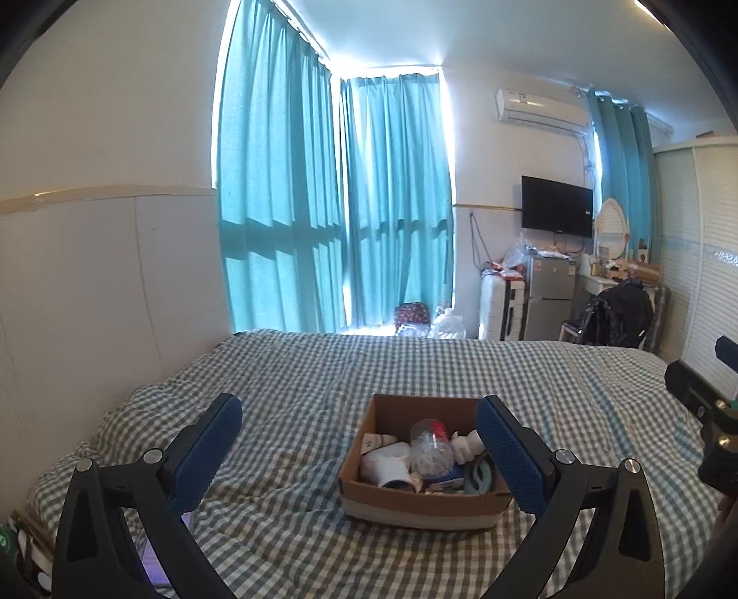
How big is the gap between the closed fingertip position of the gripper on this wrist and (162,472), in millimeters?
93

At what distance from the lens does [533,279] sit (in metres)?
1.753

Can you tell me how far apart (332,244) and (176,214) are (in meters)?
1.536

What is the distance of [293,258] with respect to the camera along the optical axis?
1.478 m

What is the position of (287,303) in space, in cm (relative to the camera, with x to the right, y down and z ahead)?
(-36.6, -6.0, 144.5)

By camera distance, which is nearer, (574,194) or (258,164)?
(258,164)

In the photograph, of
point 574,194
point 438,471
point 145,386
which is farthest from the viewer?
point 574,194

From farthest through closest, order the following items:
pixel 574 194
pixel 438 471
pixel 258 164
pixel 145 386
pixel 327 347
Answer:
pixel 574 194 → pixel 258 164 → pixel 327 347 → pixel 145 386 → pixel 438 471

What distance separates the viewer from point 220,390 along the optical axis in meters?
0.613

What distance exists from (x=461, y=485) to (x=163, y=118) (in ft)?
3.509

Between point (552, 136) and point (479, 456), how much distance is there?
8.660 ft

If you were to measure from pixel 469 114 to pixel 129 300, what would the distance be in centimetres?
258.2

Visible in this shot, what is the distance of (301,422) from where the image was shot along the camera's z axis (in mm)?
514

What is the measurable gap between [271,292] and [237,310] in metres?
0.248

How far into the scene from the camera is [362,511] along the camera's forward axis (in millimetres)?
309

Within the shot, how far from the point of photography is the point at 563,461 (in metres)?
0.061

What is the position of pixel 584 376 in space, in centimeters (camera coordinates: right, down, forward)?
(56.7, 15.3, 53.2)

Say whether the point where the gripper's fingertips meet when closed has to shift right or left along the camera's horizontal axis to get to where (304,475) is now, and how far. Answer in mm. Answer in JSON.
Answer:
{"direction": "left", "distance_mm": 86}

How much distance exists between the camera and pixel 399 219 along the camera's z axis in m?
2.364

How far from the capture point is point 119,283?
0.474 metres

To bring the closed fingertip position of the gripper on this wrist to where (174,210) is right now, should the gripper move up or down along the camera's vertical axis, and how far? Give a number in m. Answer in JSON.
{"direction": "up", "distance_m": 0.326}

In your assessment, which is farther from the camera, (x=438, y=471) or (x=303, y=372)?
(x=303, y=372)

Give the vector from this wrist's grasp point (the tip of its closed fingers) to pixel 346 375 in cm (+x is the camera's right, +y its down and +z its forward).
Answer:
(-2.6, 10.5, 51.9)

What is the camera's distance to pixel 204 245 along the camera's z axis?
769 mm

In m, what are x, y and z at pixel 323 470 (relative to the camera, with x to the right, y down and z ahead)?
(-0.055, 0.246, 0.402)

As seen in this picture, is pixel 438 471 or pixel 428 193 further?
pixel 428 193

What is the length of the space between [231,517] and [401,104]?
110.59 inches
